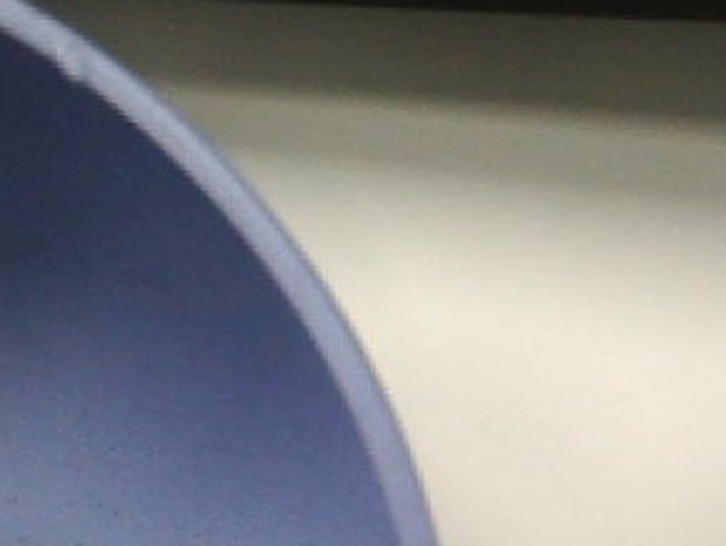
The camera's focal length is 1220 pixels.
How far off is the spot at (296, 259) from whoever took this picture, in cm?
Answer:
11.5 centimetres
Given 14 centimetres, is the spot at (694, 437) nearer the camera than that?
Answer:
no
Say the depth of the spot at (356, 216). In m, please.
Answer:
0.389 metres
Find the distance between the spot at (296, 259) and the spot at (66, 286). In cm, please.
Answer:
3.8 centimetres
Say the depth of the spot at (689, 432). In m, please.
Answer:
0.342 metres
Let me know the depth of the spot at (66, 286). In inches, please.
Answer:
5.6 inches
